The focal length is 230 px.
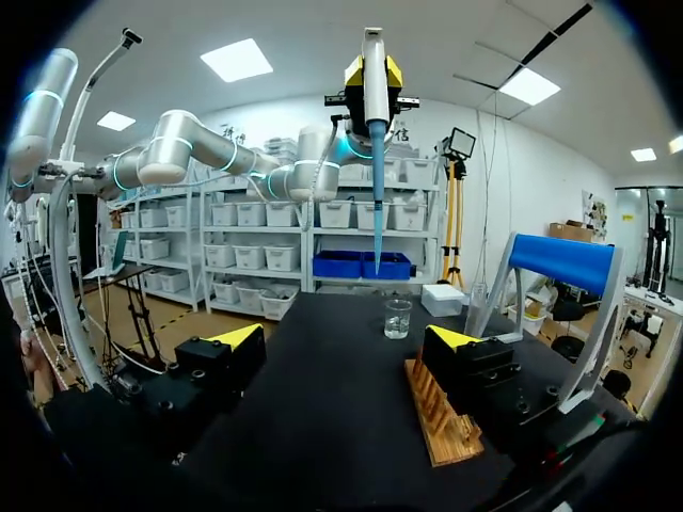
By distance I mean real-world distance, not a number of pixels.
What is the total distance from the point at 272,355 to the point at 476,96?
3.078 m

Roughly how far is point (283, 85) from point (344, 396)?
2885 mm

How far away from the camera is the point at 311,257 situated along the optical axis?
198.8cm

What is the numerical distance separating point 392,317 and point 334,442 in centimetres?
32.3

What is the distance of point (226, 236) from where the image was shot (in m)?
2.419

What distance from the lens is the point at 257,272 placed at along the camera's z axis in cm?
202.3

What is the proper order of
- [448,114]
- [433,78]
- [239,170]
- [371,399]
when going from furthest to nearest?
[448,114] > [433,78] > [239,170] > [371,399]

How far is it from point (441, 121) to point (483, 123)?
66.3 centimetres

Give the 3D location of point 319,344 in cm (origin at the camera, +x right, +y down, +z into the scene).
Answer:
(-6.0, 21.3, 47.4)

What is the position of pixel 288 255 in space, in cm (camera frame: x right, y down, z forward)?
(-52.6, 5.5, 201.9)

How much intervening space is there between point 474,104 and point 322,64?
6.294 ft

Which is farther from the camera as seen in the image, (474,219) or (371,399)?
(474,219)

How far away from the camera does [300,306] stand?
27.22 inches

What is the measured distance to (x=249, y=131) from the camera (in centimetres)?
238.5

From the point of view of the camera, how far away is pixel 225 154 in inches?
21.98

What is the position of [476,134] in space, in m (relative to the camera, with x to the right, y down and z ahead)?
(1.658, -1.456, 2.242)

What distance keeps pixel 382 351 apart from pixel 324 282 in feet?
6.228

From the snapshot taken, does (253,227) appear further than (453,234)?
No

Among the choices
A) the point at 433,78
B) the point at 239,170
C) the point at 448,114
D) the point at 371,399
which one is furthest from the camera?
the point at 448,114

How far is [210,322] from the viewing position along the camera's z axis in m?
1.918

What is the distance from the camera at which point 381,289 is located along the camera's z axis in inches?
91.08

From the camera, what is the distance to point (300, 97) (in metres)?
2.314

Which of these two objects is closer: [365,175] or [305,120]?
[365,175]
